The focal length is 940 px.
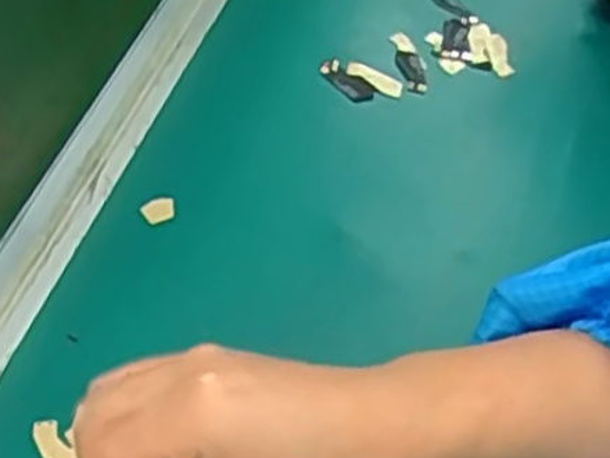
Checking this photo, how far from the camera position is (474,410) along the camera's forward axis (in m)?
0.345

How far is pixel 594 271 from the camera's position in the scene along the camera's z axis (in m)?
0.376

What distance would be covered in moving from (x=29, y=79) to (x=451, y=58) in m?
0.253

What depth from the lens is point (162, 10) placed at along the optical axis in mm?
589

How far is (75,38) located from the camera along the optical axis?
0.579 m

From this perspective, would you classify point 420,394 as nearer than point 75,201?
Yes

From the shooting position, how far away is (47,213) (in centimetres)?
47.8

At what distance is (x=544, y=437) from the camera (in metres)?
0.347

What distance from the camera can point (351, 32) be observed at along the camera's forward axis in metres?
0.590

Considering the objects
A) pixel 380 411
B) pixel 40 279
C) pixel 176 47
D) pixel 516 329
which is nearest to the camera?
pixel 380 411

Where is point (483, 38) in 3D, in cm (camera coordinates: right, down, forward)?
(10.7, -11.6, 57.8)

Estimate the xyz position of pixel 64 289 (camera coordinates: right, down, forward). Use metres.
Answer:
(-0.117, 0.029, 0.450)

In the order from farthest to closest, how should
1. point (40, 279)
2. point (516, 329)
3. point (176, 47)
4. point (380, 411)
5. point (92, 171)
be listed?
point (176, 47)
point (92, 171)
point (40, 279)
point (516, 329)
point (380, 411)

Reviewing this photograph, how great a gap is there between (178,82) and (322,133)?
0.302 ft

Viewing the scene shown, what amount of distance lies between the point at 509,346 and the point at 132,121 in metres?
0.251

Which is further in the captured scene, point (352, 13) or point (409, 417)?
point (352, 13)

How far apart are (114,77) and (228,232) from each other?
13.6 cm

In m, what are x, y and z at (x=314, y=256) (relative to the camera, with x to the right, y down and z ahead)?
(0.004, 0.014, 0.486)

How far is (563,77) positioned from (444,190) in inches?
5.08

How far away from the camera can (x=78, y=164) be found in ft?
1.656

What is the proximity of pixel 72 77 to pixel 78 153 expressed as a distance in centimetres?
6.6

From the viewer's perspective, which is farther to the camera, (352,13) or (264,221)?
(352,13)

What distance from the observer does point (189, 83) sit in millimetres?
538
